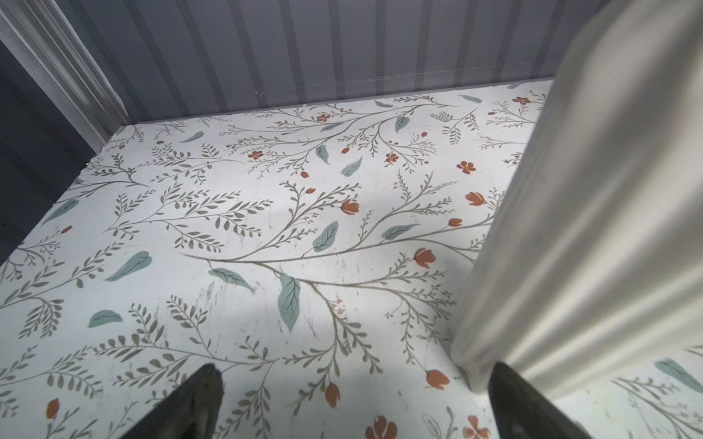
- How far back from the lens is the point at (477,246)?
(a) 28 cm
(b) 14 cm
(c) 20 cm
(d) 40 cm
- (c) 20 cm
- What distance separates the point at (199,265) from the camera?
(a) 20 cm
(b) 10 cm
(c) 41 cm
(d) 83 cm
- (a) 20 cm
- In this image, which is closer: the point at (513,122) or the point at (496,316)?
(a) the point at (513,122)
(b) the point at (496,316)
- (b) the point at (496,316)
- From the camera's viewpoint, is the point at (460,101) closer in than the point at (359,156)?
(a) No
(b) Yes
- (a) No
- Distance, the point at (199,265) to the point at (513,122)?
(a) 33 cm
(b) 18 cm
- (a) 33 cm
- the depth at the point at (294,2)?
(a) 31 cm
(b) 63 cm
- (a) 31 cm
